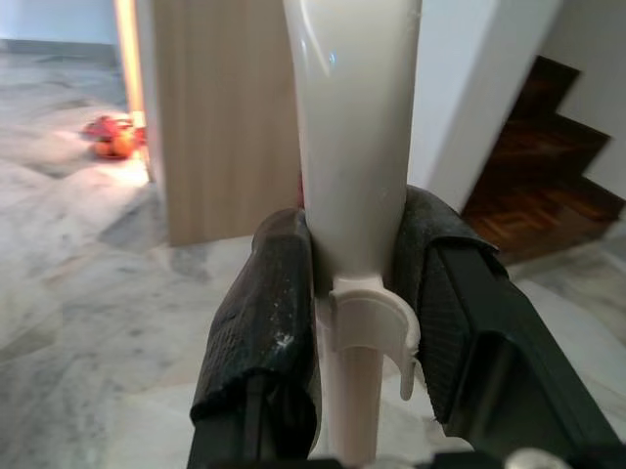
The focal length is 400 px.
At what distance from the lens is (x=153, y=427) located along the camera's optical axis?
823 mm

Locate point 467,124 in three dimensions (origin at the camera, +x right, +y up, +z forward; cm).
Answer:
(30.4, 21.1, 78.9)

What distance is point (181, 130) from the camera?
39.59 inches

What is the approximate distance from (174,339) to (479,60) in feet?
2.978

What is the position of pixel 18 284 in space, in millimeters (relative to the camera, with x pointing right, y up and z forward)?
(-778, -143, 1037)

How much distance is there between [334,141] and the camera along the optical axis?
6.8cm

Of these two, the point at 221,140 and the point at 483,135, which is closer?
the point at 483,135

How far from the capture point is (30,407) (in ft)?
2.708

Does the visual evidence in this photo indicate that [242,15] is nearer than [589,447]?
No

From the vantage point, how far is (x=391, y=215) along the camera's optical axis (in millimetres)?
76

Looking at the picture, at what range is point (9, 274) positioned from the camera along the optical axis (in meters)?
1.060

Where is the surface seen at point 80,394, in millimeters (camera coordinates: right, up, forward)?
(-504, -353, 851)

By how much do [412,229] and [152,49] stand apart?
975mm

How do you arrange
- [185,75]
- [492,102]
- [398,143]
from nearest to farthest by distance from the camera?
[398,143] → [492,102] → [185,75]

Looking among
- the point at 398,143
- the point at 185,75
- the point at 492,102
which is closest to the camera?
the point at 398,143

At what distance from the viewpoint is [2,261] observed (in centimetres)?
109.6

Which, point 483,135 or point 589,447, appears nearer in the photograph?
point 589,447

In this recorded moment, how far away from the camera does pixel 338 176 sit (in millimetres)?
71

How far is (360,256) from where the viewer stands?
7.7 centimetres

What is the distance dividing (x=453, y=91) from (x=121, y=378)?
36.88 inches

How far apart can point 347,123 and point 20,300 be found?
1.211 meters

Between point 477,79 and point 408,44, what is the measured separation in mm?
779
